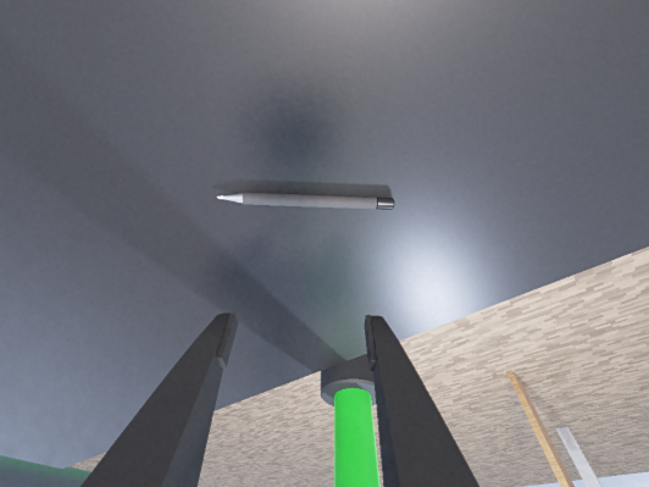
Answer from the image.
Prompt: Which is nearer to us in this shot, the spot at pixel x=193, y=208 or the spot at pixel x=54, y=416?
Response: spot at pixel x=193, y=208

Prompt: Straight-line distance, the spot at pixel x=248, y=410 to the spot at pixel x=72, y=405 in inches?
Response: 71.2

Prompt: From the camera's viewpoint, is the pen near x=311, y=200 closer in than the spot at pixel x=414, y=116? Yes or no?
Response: no

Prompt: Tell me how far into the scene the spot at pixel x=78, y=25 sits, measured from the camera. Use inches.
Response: 6.3

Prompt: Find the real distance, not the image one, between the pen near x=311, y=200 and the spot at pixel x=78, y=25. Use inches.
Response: 6.4

